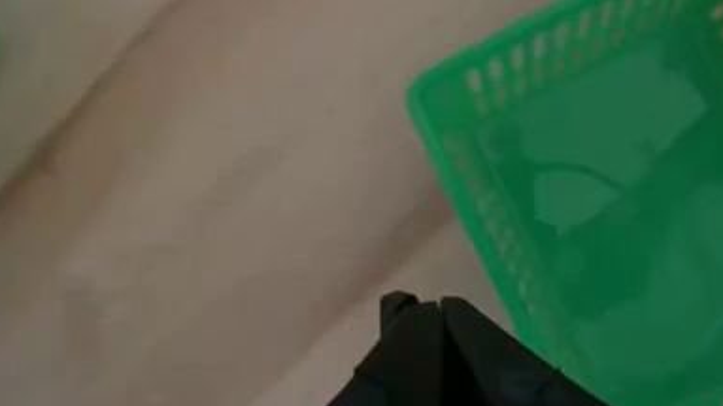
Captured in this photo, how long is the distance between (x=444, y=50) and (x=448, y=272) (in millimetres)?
81

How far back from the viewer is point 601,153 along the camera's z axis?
0.693 feet

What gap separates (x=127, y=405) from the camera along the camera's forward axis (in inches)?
9.73

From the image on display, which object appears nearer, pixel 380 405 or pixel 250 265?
pixel 380 405

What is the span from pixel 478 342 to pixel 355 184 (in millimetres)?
149

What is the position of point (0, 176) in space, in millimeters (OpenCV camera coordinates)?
(-147, -11, 254)

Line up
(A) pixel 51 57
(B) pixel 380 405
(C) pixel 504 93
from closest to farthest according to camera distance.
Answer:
(B) pixel 380 405 < (C) pixel 504 93 < (A) pixel 51 57

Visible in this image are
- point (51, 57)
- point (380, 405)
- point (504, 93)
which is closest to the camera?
point (380, 405)

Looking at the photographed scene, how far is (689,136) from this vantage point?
0.206 m

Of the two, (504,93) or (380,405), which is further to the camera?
(504,93)

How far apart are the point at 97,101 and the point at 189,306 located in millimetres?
89

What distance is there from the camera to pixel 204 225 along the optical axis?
240mm

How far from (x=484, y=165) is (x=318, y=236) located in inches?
2.65

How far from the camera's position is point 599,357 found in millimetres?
212

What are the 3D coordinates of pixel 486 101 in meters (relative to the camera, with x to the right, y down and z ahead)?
(0.042, -0.034, 0.204)

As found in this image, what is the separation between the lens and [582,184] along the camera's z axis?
0.696ft

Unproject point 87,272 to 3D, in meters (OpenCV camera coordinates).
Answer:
(-0.110, 0.028, 0.249)

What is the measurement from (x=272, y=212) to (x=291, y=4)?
0.256ft

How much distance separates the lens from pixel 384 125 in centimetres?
22.6

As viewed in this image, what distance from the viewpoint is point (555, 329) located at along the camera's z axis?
0.683 ft

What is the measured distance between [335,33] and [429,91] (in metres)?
0.067

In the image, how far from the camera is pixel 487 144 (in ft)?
0.715

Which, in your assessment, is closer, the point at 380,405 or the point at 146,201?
the point at 380,405
